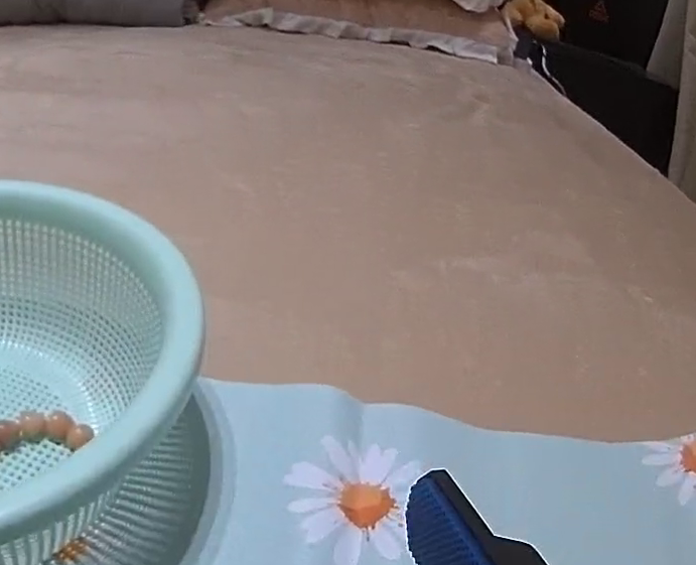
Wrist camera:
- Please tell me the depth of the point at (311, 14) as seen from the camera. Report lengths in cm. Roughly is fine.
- 123 cm, roughly.
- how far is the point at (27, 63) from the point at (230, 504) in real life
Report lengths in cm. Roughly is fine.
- I get 78 cm.
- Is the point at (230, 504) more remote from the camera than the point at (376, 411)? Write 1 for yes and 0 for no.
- 0
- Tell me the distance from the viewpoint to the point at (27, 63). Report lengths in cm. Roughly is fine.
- Approximately 76 cm.
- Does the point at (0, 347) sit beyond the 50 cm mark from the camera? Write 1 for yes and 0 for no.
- 0
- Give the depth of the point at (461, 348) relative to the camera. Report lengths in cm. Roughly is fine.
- Roughly 34 cm from the viewpoint.
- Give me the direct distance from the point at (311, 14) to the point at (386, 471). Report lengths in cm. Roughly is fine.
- Just about 117 cm.
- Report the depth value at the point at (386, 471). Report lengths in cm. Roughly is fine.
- Around 25 cm.
